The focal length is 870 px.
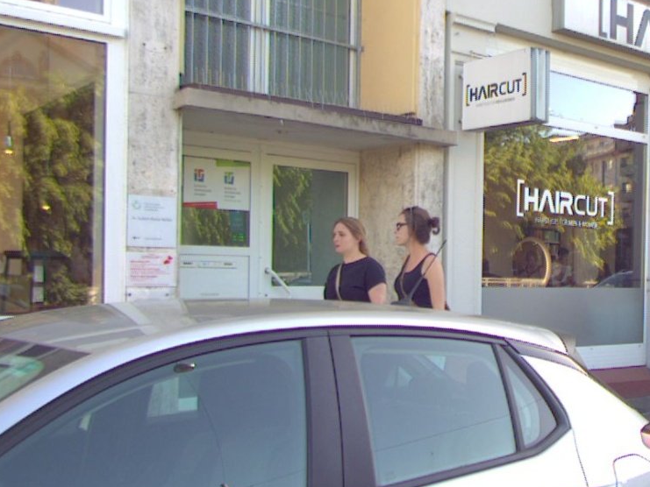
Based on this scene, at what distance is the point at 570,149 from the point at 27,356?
48.1 feet

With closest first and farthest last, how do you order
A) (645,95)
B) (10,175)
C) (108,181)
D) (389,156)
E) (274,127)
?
(108,181) → (274,127) → (389,156) → (10,175) → (645,95)

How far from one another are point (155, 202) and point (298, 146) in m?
1.94

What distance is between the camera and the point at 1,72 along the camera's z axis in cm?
962

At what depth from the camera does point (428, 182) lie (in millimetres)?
7735

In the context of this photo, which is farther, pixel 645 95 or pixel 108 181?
pixel 645 95

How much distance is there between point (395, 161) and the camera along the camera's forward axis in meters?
7.98

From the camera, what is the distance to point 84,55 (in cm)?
738

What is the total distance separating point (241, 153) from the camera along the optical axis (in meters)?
7.80

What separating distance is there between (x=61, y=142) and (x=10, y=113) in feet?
5.47

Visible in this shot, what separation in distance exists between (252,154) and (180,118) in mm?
1360

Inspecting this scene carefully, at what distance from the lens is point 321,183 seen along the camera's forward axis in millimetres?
9014

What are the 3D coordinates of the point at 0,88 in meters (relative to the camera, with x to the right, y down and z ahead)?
(-3.26, -1.52, 9.65)

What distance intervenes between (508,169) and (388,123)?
8468 millimetres

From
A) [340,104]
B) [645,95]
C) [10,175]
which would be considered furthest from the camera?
[645,95]

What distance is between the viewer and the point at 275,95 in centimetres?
675

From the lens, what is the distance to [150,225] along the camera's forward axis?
645 cm

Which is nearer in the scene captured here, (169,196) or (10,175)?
(169,196)

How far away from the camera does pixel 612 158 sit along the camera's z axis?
9.91 meters

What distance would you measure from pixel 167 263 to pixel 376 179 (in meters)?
2.45

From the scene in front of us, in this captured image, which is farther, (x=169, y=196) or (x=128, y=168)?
(x=169, y=196)

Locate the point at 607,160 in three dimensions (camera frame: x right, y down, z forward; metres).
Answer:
(3.32, -0.95, 9.92)

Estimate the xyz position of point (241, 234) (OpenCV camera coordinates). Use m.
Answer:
(-0.70, -0.07, 7.73)
